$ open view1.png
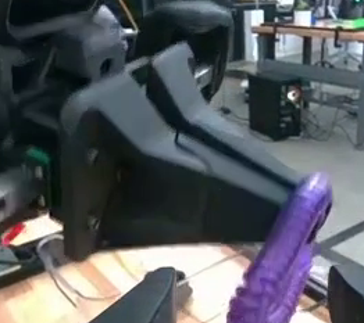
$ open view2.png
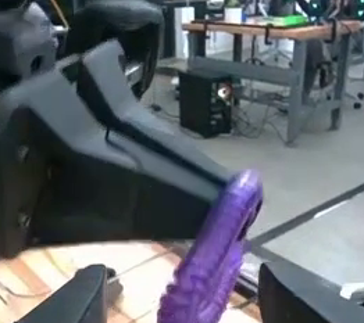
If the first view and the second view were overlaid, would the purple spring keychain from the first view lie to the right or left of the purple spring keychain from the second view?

right

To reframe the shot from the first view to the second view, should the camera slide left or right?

right

